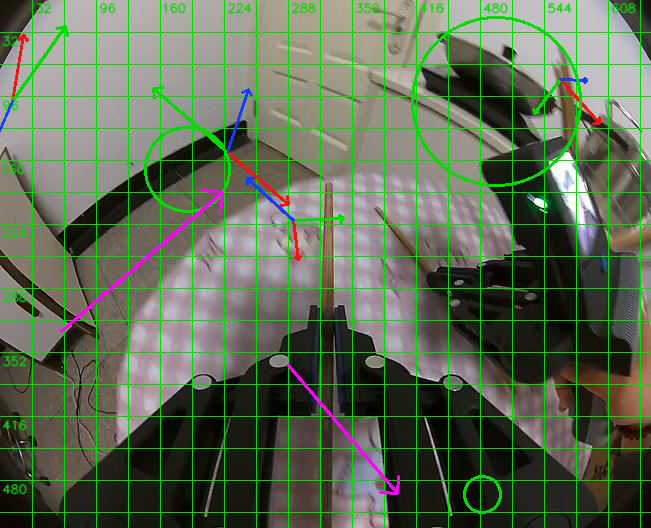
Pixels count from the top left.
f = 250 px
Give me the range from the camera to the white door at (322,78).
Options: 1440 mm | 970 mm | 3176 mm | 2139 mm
970 mm

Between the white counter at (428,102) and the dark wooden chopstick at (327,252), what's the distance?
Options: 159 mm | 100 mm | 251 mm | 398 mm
398 mm

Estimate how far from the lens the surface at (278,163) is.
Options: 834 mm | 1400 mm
1400 mm

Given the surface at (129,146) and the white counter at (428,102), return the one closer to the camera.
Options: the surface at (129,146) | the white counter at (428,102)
the white counter at (428,102)

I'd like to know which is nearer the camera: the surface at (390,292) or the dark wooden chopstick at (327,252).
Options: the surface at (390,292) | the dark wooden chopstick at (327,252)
the dark wooden chopstick at (327,252)

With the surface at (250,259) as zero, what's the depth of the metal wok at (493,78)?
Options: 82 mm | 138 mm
138 mm

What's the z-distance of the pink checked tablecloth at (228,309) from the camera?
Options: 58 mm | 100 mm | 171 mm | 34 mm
171 mm

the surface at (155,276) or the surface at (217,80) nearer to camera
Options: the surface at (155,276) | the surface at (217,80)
the surface at (155,276)

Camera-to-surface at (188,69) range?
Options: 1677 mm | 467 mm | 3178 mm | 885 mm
885 mm

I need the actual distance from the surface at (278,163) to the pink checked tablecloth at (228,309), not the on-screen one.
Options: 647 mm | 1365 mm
1365 mm

